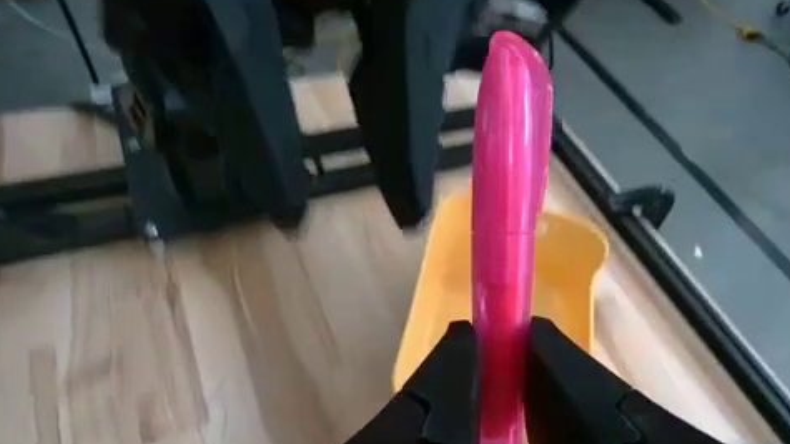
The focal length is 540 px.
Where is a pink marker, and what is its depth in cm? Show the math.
Position in the image: (509, 218)
Opposite edges: (471, 260), (534, 264)
Span in pixels = √((534 − 471)² + (264 − 260)²) = 63 px
Real span ≈ 1.2 cm
Distance from the camera = focal length × real span / span in pixels = 540 × 1.2 / 63 = 10.3 cm
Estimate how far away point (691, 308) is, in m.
0.501
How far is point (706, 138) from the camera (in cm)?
222.3
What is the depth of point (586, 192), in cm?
58.6
